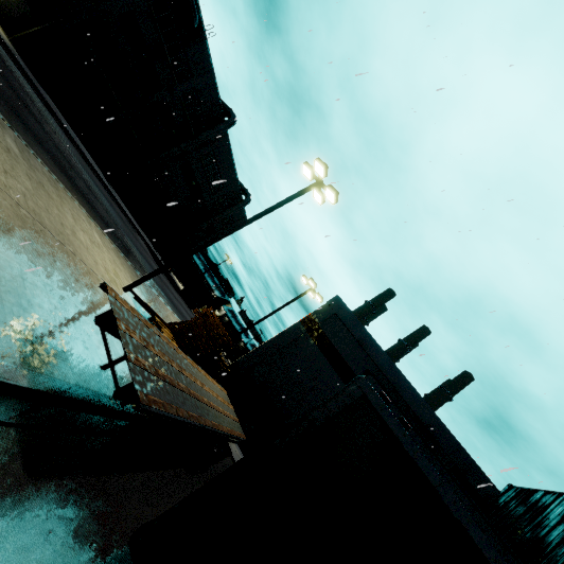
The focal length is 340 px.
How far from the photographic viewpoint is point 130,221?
36433 mm

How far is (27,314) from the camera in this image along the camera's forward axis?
18.3ft

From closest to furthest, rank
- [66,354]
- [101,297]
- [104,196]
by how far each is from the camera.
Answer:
1. [66,354]
2. [101,297]
3. [104,196]

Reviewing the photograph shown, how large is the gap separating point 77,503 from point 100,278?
7971 mm

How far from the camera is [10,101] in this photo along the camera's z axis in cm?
1408

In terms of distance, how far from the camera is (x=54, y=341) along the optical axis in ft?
19.6

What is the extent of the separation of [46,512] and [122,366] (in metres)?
4.74

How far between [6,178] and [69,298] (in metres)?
3.47

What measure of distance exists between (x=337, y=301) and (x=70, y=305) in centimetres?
1932

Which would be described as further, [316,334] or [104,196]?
[104,196]

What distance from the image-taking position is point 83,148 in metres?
29.8

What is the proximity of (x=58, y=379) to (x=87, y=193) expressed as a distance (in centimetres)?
1828

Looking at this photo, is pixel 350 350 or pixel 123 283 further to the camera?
pixel 350 350

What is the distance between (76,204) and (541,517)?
18.4 metres

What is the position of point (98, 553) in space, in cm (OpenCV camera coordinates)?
(-250, 368, 460)

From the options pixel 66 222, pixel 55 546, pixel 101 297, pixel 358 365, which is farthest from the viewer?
pixel 358 365

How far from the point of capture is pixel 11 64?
19695 mm

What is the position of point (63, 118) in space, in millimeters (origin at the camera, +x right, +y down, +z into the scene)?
(-18903, -14162, 28003)

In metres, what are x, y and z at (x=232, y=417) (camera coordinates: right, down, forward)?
(-1.84, 4.95, 12.57)

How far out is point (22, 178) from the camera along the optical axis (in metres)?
9.15

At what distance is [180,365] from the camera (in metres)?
8.05

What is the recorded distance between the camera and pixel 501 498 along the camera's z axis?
424 inches

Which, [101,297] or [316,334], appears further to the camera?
[316,334]
